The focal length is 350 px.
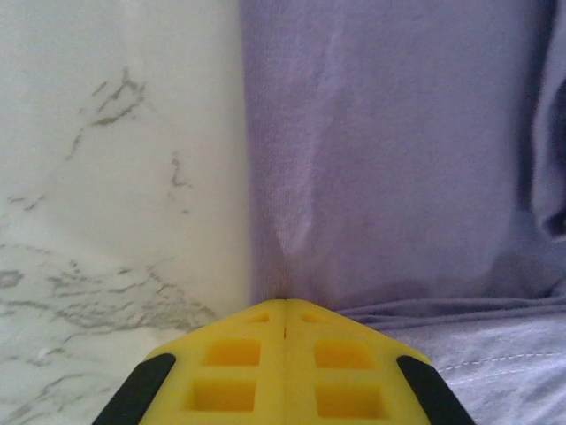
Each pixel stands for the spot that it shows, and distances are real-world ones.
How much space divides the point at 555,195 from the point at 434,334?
0.062 meters

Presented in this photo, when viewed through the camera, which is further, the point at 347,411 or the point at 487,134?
the point at 487,134

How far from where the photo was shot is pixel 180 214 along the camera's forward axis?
0.081 m

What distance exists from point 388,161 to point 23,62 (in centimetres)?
8.7

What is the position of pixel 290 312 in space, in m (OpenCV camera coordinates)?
(0.002, 0.024, 0.083)

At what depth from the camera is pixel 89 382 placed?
82mm

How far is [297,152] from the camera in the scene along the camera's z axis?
88 mm

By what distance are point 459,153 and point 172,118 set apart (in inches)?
3.25

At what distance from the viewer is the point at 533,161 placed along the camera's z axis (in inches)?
4.42

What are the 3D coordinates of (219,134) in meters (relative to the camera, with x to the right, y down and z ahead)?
(-0.014, -0.018, 0.080)

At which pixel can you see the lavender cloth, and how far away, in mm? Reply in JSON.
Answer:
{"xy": [398, 159], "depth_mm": 98}

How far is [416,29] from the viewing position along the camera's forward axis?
9.2 cm

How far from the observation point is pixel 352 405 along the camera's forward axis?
0.201 ft

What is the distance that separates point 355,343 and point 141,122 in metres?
0.065

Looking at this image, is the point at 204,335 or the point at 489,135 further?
the point at 489,135

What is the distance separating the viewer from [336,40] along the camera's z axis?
0.086m

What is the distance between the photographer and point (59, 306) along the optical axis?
7.7 cm
